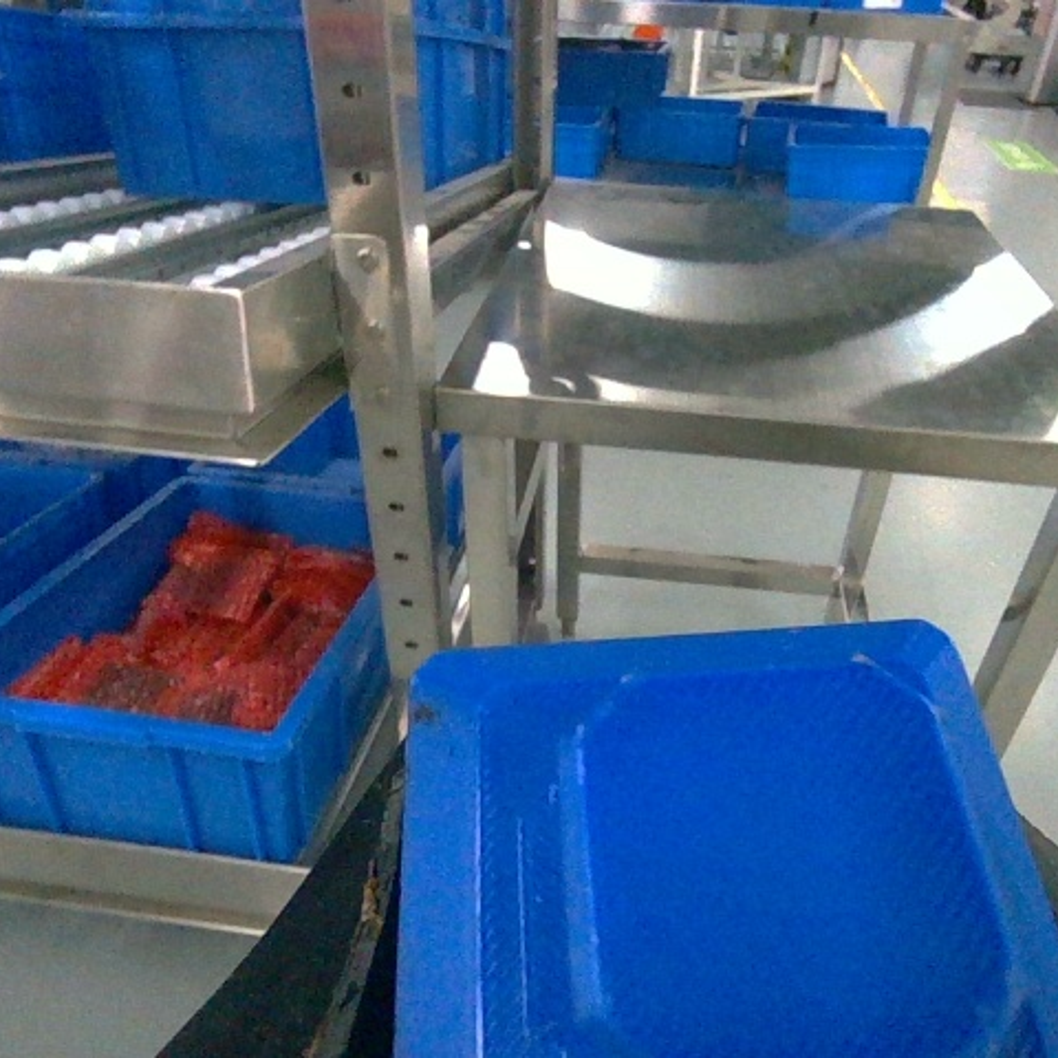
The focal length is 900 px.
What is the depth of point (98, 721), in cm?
74.2
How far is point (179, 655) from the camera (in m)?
0.954
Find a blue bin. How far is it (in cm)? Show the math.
Pixel: (699, 847)
Edges: (406, 839), (1023, 839)
Apparent span = 1023 - 406 = 617 px
True span: about 4.5 cm
Depth = focal length * true span / apparent span = 900 * 4.5 / 617 = 6.6 cm
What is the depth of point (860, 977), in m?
0.061
